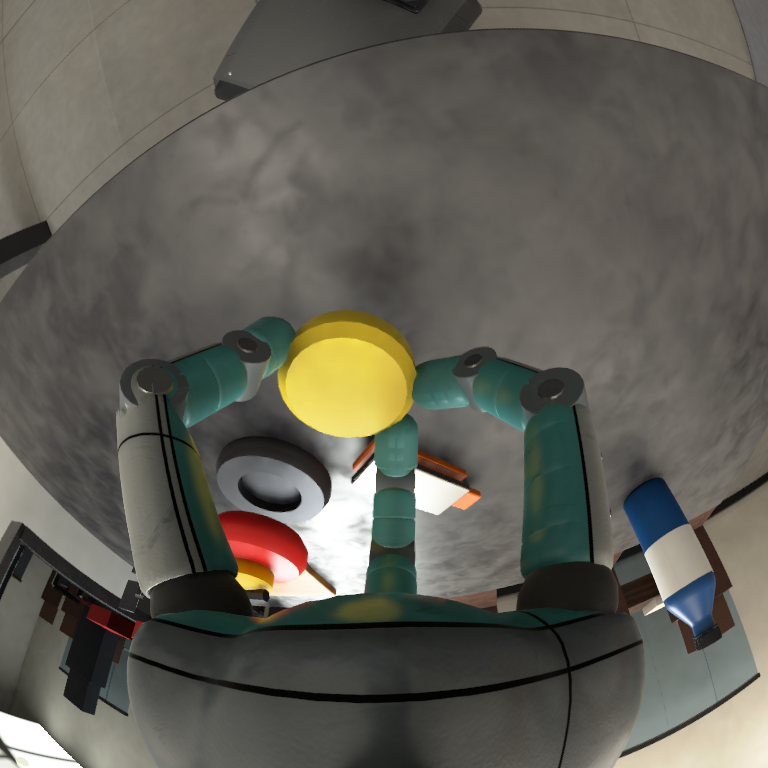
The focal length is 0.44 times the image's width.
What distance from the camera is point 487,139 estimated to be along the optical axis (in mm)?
141

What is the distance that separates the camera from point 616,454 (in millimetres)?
282

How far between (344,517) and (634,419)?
303 millimetres

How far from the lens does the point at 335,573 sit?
0.418m

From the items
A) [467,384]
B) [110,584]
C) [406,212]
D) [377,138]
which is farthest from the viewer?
[110,584]

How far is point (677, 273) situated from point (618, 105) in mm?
128

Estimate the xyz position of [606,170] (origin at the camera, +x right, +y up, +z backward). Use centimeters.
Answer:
(13.3, 12.7, -14.3)

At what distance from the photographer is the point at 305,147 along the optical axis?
0.475 ft

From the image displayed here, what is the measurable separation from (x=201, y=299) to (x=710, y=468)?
24.88 inches

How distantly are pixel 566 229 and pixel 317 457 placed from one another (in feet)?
0.820

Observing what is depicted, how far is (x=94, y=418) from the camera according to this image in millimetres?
258

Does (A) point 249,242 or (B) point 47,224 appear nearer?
(A) point 249,242

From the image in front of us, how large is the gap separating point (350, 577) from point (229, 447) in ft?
0.944

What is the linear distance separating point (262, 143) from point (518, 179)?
0.141 m

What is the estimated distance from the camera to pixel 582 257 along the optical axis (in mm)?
177

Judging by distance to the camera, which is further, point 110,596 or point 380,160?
point 110,596

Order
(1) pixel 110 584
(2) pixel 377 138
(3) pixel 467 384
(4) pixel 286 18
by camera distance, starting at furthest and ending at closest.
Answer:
(1) pixel 110 584 → (4) pixel 286 18 → (2) pixel 377 138 → (3) pixel 467 384

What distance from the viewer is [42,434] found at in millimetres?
280

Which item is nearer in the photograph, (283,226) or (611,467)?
(283,226)

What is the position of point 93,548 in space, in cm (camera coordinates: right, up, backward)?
(-188.9, -106.9, -143.8)

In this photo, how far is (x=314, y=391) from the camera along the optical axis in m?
0.120

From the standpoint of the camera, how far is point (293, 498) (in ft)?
0.978

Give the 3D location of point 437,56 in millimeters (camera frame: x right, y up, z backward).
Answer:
(27, 168, -114)
